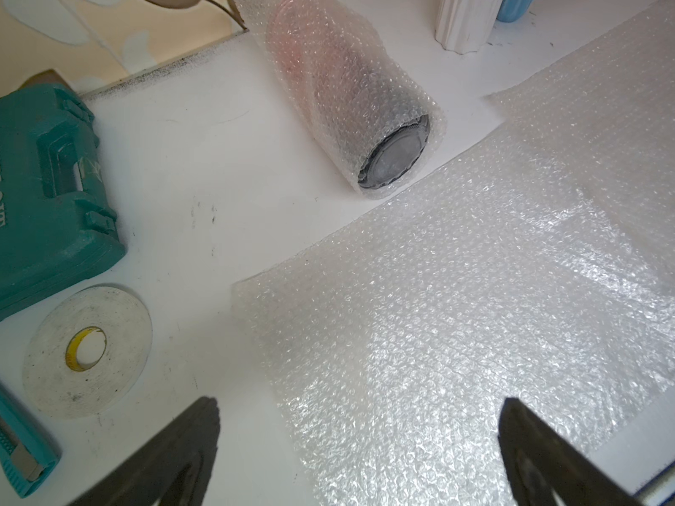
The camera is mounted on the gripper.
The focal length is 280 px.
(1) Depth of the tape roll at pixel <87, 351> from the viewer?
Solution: Roughly 31.9 centimeters
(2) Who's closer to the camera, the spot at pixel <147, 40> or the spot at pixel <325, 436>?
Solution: The spot at pixel <325, 436>
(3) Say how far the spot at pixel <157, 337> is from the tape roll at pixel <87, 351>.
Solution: Roughly 7.3 centimeters
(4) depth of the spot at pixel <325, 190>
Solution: Roughly 35.3 centimeters
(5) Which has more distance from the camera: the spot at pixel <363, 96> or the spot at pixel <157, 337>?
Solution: The spot at pixel <157, 337>
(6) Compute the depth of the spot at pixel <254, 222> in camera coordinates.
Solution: Roughly 34.9 centimeters
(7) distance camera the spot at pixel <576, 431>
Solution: Roughly 24.6 centimeters
